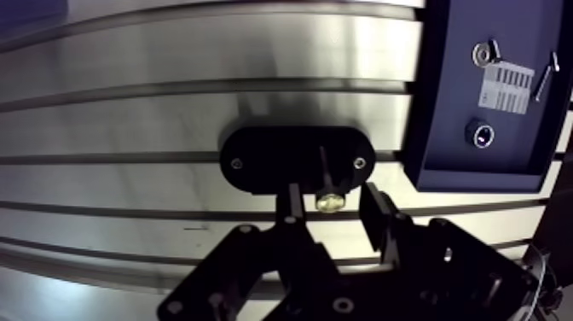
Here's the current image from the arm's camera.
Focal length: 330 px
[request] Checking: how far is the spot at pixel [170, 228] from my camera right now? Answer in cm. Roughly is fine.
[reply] About 25 cm from the camera.
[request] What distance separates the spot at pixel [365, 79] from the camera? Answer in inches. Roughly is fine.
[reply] I'd say 8 in.
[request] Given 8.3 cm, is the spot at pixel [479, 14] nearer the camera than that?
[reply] nope
